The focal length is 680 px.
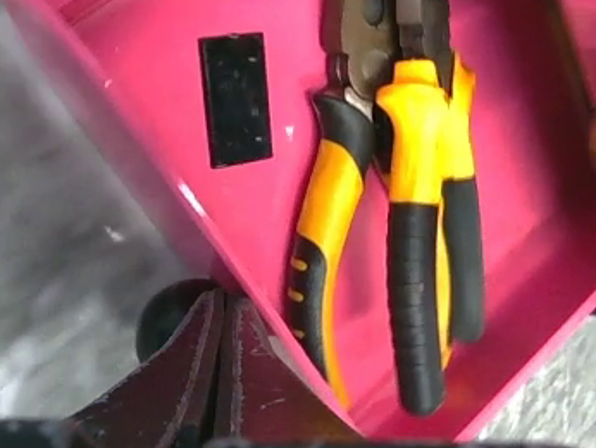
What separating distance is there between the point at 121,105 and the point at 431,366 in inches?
4.10

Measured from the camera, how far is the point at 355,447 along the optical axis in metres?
0.033

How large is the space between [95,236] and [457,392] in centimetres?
12.3

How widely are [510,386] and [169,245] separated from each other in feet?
0.378

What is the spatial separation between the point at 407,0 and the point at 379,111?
30mm

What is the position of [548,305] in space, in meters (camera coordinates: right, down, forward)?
(0.083, 0.027, 0.228)

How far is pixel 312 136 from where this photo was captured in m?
0.193

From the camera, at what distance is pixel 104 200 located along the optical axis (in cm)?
17.1

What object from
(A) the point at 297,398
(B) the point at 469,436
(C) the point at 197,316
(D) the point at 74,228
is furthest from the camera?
(B) the point at 469,436

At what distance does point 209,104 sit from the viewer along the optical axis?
0.174 metres

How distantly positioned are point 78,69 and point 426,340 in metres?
0.108

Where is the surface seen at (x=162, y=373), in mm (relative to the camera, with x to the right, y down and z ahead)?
(-20, 21, 96)

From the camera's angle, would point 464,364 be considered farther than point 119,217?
Yes

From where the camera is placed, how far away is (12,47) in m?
0.151

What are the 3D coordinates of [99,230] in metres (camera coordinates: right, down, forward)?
(-0.051, 0.002, 0.171)

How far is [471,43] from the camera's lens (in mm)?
216

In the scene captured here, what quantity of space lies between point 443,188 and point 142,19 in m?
0.090

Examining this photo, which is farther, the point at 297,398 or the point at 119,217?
the point at 119,217

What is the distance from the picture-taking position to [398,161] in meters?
0.181

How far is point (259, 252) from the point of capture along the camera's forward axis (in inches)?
7.48

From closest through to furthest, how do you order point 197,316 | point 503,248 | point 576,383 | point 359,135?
1. point 197,316
2. point 359,135
3. point 503,248
4. point 576,383

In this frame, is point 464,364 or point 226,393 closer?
point 226,393

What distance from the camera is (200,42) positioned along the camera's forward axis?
0.170m
